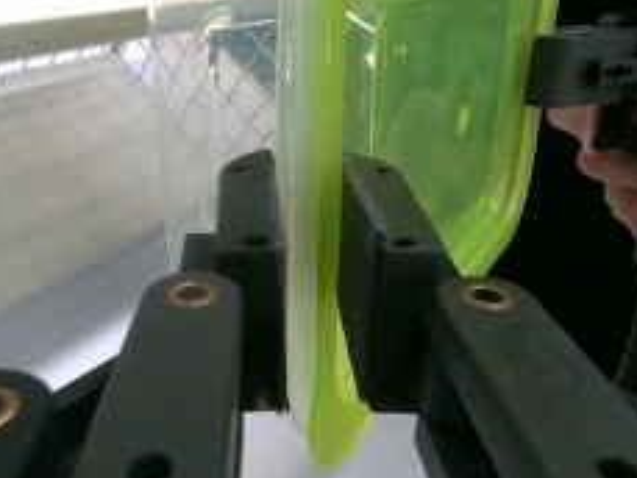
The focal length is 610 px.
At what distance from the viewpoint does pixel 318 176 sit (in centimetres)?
10.2

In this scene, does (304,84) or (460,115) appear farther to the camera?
(460,115)

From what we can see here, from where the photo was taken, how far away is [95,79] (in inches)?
18.12

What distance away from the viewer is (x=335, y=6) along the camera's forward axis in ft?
0.314

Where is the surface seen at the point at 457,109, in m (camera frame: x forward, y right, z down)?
(0.205, 0.046, -0.043)

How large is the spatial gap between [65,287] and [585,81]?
291mm

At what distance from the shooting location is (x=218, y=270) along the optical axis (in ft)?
0.266

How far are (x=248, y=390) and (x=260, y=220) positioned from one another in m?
0.024

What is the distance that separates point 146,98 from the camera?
18.92 inches

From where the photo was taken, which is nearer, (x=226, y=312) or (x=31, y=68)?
(x=226, y=312)

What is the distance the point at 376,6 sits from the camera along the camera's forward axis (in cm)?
17.8

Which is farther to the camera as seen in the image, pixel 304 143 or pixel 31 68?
pixel 31 68

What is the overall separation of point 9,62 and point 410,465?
40.6 cm

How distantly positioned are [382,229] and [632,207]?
22.5cm

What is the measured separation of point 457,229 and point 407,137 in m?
0.041

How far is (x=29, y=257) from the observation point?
338 mm

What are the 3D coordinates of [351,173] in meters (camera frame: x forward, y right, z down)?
(0.103, 0.005, -0.011)

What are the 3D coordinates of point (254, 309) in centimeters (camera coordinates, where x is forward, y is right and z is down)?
(8.3, -0.9, 1.0)

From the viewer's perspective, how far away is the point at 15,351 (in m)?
0.312

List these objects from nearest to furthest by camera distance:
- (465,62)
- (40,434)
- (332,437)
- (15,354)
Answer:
(40,434) < (332,437) < (465,62) < (15,354)

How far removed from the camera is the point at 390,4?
0.578 feet

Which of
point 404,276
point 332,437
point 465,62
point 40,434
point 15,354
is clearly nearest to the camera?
point 40,434

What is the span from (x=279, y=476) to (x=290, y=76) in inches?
12.42
